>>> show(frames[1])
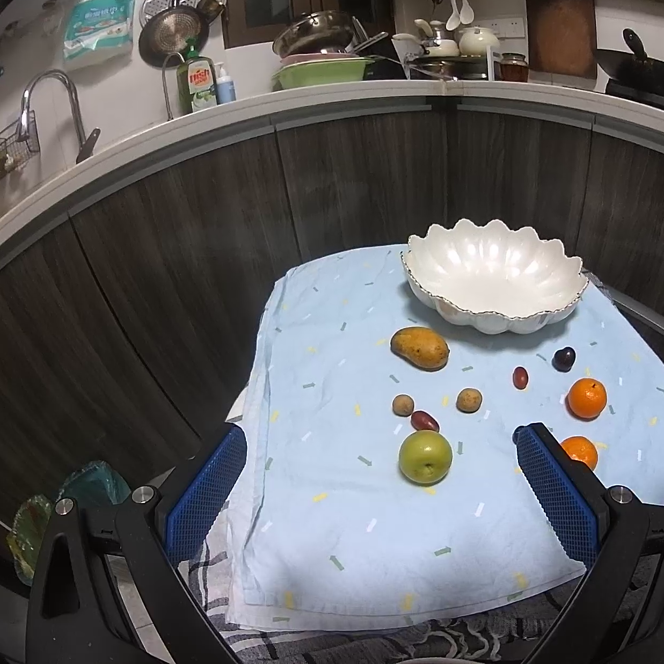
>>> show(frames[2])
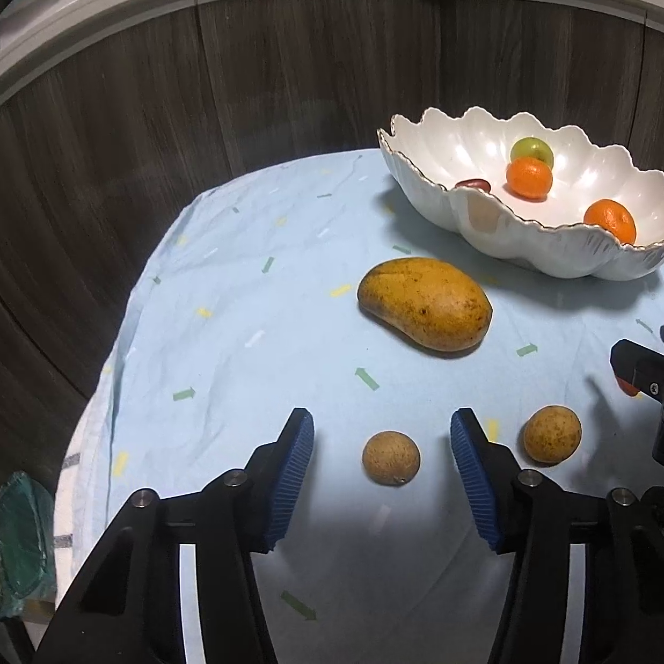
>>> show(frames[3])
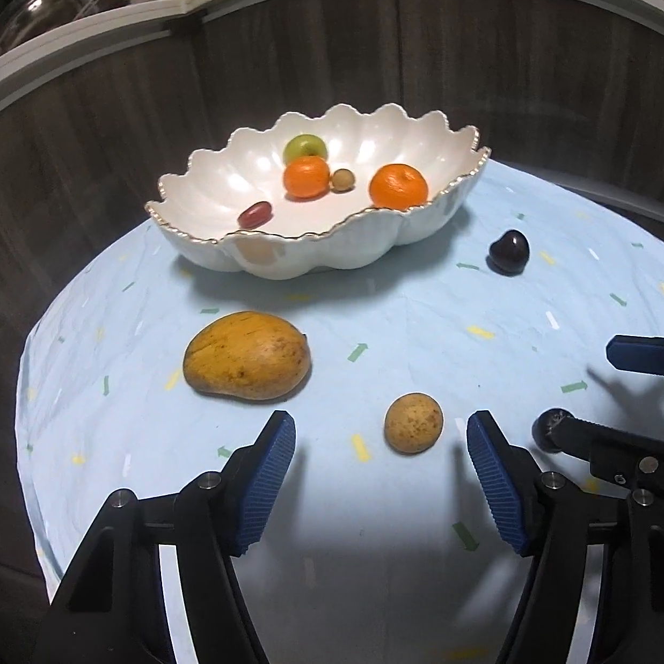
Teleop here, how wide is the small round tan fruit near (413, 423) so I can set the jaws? 2.6 centimetres
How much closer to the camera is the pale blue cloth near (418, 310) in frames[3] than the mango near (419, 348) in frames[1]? 18.0 centimetres
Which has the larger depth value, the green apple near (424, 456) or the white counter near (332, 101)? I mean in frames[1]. the white counter
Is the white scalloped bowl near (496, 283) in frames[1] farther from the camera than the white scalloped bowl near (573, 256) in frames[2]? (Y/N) Y
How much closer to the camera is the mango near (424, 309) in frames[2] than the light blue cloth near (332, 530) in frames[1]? 9.2 centimetres
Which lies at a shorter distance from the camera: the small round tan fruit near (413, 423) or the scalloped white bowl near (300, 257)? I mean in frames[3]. the small round tan fruit
